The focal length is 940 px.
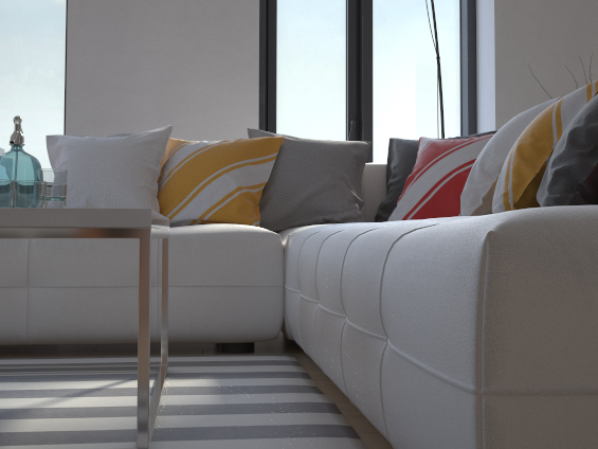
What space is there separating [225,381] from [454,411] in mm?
1504

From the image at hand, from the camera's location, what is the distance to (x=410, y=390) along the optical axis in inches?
49.8

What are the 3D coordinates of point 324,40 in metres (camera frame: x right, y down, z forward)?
(0.15, -1.08, 5.49)

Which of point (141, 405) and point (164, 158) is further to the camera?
point (164, 158)

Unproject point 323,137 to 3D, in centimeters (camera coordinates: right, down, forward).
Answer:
(14, -51, 548)

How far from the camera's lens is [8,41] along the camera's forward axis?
5294 millimetres

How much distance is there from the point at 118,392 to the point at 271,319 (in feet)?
2.85

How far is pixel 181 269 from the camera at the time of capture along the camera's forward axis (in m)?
3.09

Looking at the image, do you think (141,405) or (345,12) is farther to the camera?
(345,12)

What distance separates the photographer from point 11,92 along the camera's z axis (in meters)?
5.29

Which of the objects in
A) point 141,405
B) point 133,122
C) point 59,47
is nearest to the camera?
point 141,405

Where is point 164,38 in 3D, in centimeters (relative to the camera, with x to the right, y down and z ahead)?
(-71, -98, 492)

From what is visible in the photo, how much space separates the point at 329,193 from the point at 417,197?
0.38 metres

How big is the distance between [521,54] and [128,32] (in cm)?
214

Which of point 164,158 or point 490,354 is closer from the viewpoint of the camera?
point 490,354

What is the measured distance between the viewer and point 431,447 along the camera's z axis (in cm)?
117

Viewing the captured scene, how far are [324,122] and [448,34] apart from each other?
93 centimetres

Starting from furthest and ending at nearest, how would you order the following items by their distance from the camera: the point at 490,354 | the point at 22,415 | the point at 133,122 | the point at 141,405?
the point at 133,122 → the point at 22,415 → the point at 141,405 → the point at 490,354

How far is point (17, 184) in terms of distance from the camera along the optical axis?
2282 millimetres

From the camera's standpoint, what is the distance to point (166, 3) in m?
4.93

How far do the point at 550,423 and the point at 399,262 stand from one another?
0.43m

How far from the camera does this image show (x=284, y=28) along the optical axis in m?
5.46

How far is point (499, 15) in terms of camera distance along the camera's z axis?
16.8 feet
